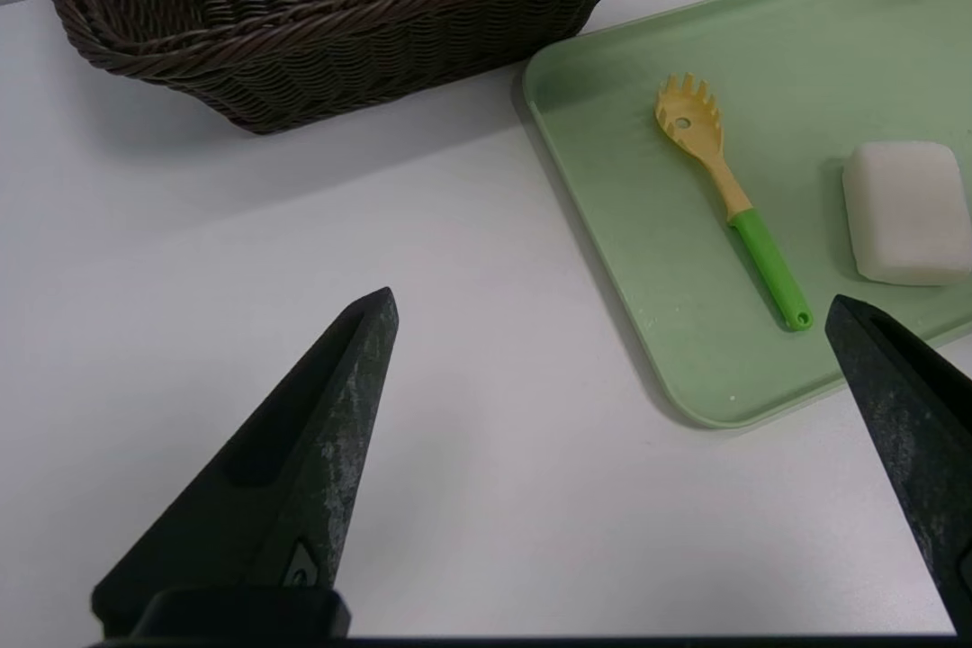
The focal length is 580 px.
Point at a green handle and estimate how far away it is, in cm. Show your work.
Pixel: (748, 223)
Edge pixels: (740, 211), (806, 329)
Apparent size = √((806 - 740)² + (329 - 211)²) = 135 px
Physical size ≈ 7.5 cm
Depth = focal length · physical size / apparent size = 580 · 7.5 / 135 = 32.2 cm
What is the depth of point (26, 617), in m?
0.26
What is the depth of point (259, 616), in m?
0.06
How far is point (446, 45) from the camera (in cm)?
33.0
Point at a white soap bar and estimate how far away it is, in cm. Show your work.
Pixel: (912, 230)
Edge pixels: (898, 142), (919, 284)
Apparent size = √((919 - 898)² + (284 - 142)²) = 144 px
Physical size ≈ 8.5 cm
Depth = focal length · physical size / apparent size = 580 · 8.5 / 144 = 34.2 cm
